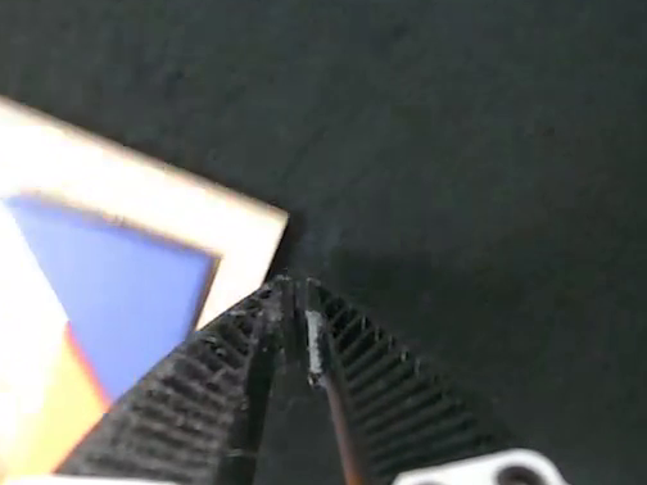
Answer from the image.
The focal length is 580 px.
Q: Pixel (230,325) closer than pixel (322,40)? Write 1 for yes and 0 for no.
A: 1
Q: Estimate the camera's range to pixel (394,136).
A: Looks like 138 millimetres.
Q: Find the depth of pixel (369,16).
A: Approximately 134 millimetres.
Q: How long would a straight line from pixel (394,136) to pixel (562,123) be?
A: Just about 41 millimetres.
Q: I'd like the distance from the camera to pixel (562,123).
A: Around 139 millimetres.
